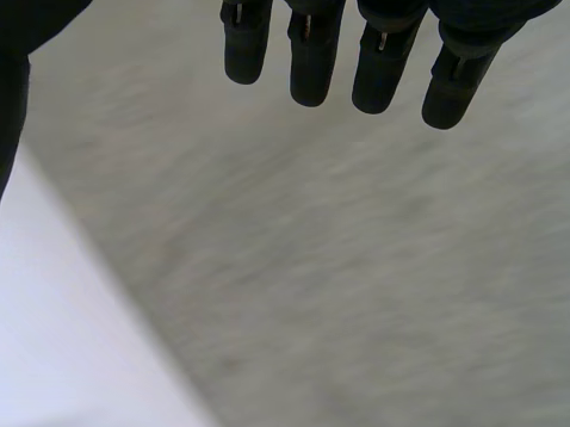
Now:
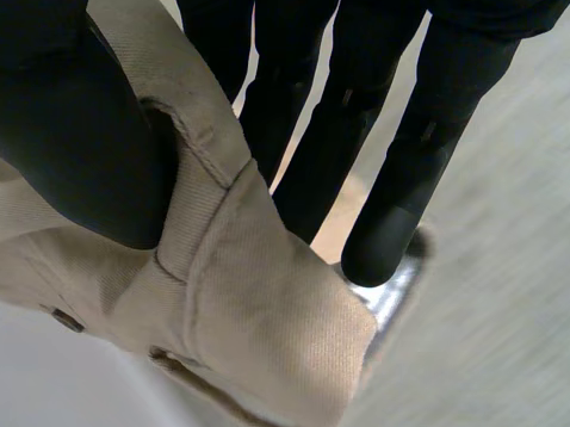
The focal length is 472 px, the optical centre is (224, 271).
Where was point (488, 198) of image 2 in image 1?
[428, 148]
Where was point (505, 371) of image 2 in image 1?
[430, 300]
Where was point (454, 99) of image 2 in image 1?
on the gripper
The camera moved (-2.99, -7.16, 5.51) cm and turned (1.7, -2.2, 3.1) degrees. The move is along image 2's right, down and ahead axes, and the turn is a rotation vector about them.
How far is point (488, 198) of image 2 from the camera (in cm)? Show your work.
Same point in image 1: (428, 148)
Lens distortion: small
With the camera's turn undone = (428, 148) rotated by (-1.7, 2.2, -3.1) degrees = (442, 149)
Shift in y = 149 − 198 = -49 px
Pixels from centre = 149 − 271 = -122 px
Depth = (focal length × move down − pixels from centre × move ahead) ÷ shift = (472 × (-7.16) − (-122) × 5.51) ÷ (-49) = (-3379.52 − (-672.22)) ÷ (-49) = -2707.3 ÷ (-49) = 55.3 cm
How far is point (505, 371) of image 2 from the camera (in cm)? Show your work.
Same point in image 1: (430, 300)
Lens distortion: small
With the camera's turn undone = (430, 300) rotated by (-1.7, 2.2, -3.1) degrees = (454, 303)
Shift in y = 303 − 371 = -68 px
Pixels from centre = 303 − 271 = 32 px
Depth = (focal length × move down − pixels from centre × move ahead) ÷ shift = (472 × (-7.16) − 32 × 5.51) ÷ (-68) = (-3379.52 − 176.32) ÷ (-68) = -3555.84 ÷ (-68) = 52.3 cm
